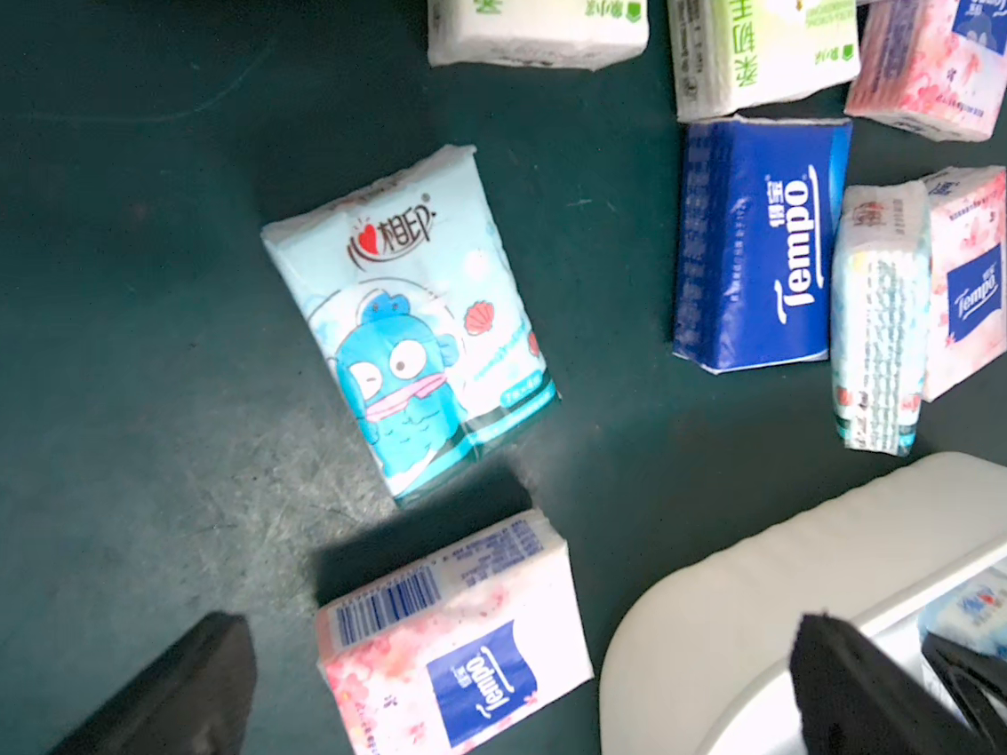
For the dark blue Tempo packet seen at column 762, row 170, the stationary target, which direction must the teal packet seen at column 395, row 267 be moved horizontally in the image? right
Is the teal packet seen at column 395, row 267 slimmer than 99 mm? yes
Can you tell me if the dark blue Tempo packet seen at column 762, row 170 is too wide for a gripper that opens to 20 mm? yes
